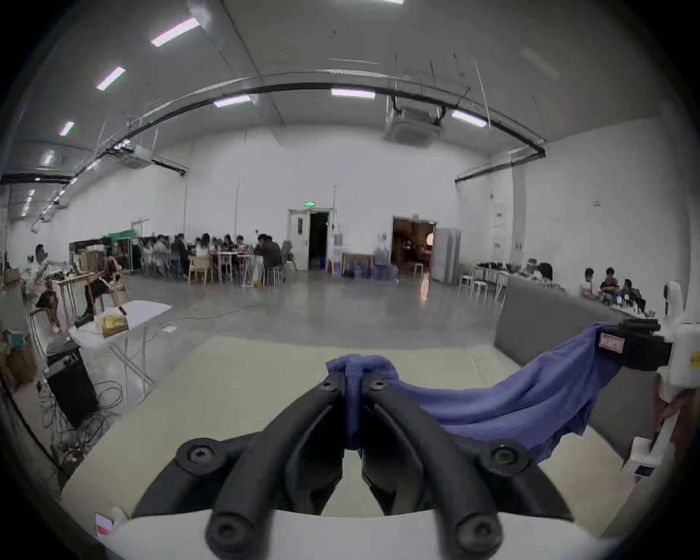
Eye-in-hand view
1. camera to the spot at (x=354, y=211) distance pls
About 6.7m
2. What's the depth of the spot at (x=198, y=243) in this frame?
About 4.0m
3. Estimate how far the spot at (x=232, y=137) lies from the spot at (x=354, y=211) in the physical scene.
About 5.6m
